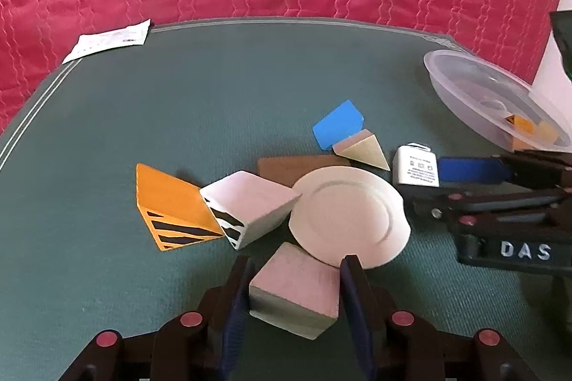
Give an estimate of the distance between the white striped block @ [250, 209] and the brown block @ [286, 168]. 2.1 inches.
How far does the white charger lie from the point of view of this shot? 7.1 inches.
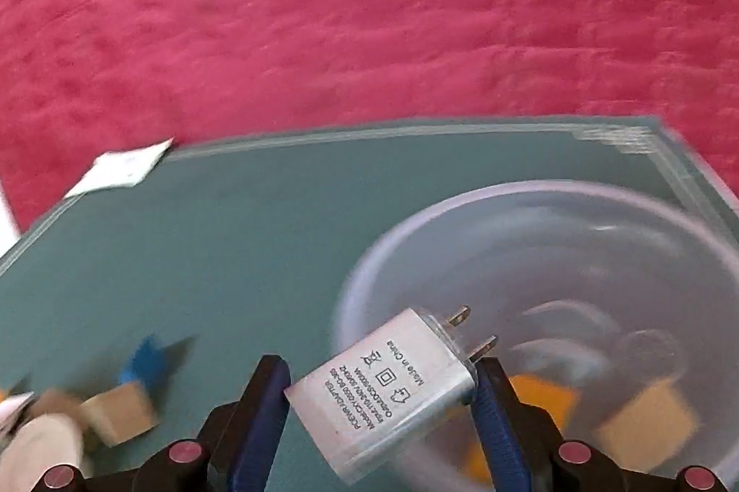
Give an estimate of the distance between the tan block @ [651, 415] and the white power adapter @ [387, 397]. 4.8 inches.
How far does the tan block lie from the point of view of this shot? 5.8 inches.
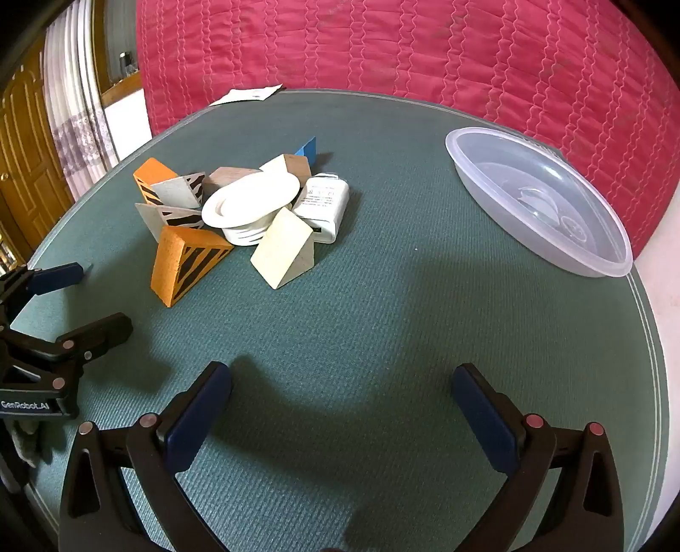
Give an estimate of the distance between the white round fitting @ [251, 204] and the white paper @ [249, 94]. 18.9 inches.
How far does the cream wedge @ [285, 249] lie from the point of view of this shot? 5.5 inches.
